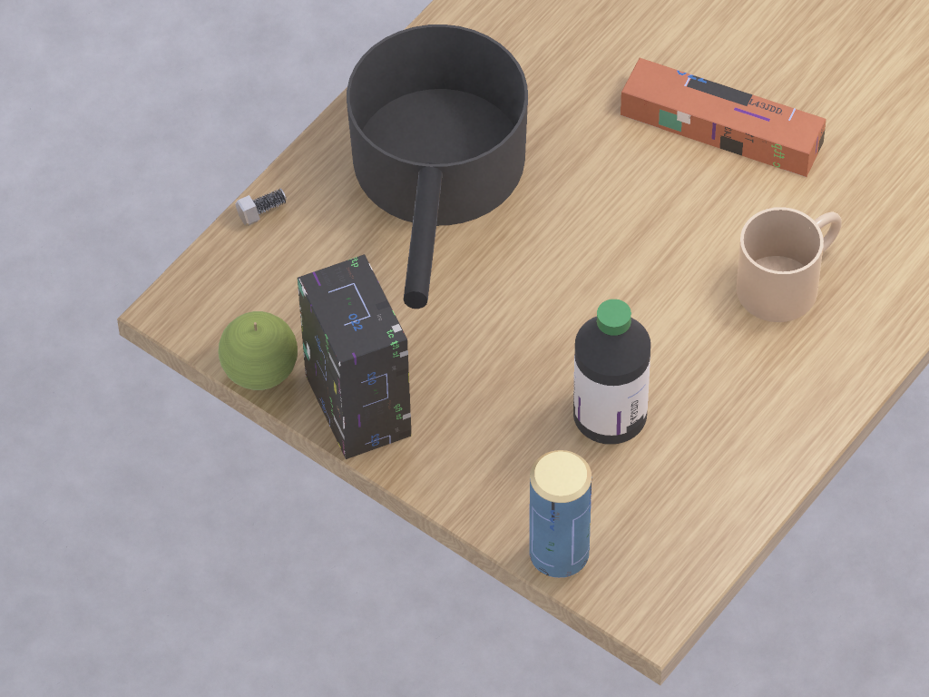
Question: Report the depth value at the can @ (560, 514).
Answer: The depth is 10.2 feet.

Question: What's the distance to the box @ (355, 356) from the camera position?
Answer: 10.3 feet, roughly.

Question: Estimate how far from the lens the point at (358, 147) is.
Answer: About 11.1 feet.

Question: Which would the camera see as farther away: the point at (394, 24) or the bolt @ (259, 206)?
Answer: I think the point at (394, 24).

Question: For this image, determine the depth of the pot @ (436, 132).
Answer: Depth: 11.4 feet.

